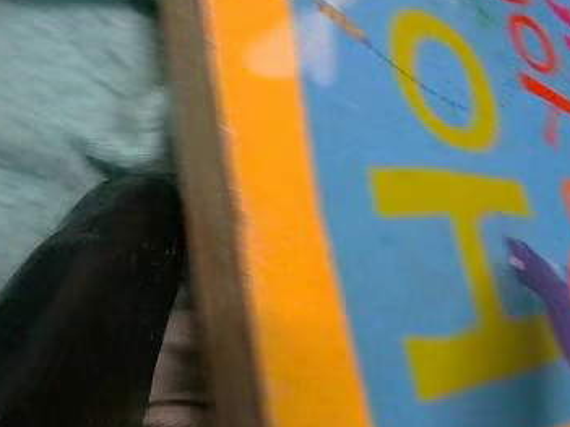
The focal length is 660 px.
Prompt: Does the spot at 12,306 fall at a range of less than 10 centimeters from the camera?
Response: yes

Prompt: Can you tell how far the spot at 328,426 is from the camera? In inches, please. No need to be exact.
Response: Looks like 3 inches.

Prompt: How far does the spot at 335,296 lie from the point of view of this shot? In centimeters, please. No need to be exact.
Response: Roughly 9 centimeters from the viewpoint.

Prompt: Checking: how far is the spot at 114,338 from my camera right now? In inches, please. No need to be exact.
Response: Estimated at 3 inches.

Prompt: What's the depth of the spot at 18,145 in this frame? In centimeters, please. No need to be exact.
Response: The spot at 18,145 sits about 9 centimeters away.

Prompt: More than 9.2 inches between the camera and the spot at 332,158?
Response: no

